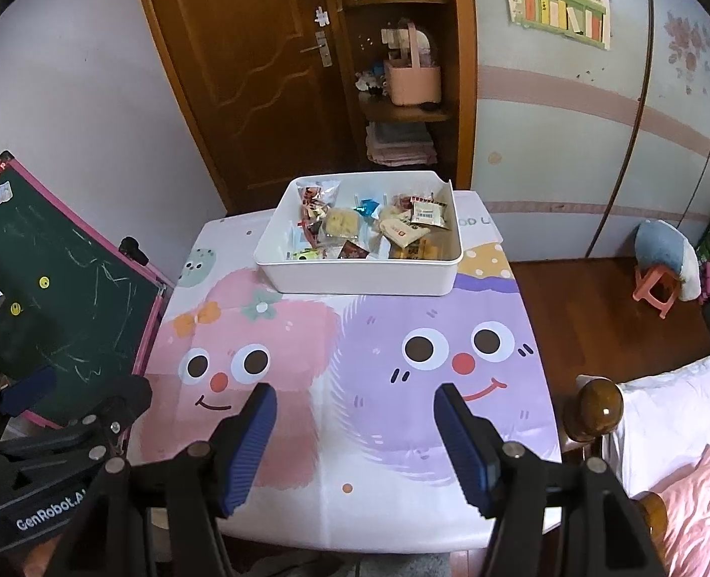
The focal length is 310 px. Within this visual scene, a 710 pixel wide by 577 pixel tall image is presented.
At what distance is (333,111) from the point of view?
1.38 metres

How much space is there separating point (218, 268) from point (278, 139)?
1.19 meters

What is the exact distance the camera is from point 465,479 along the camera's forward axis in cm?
7.3

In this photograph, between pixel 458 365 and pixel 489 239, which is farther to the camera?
pixel 489 239

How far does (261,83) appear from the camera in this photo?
4.043ft

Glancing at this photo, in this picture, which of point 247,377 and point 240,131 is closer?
point 247,377

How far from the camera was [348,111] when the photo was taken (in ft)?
4.49

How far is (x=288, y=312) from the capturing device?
1.623 feet

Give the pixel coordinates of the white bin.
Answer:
[359, 276]

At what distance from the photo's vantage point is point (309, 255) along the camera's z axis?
49.6cm

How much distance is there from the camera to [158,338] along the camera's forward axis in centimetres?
50.5

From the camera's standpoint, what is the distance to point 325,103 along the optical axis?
1.34m

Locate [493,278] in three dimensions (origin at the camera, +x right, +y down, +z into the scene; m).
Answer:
(0.232, -0.019, 0.477)

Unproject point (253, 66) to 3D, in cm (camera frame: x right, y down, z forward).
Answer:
(-48.8, -109.6, 115.1)

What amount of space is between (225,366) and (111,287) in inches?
19.23

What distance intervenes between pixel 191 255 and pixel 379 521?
0.65 meters

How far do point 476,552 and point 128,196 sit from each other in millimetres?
1809

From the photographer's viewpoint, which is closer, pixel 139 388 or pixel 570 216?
pixel 139 388
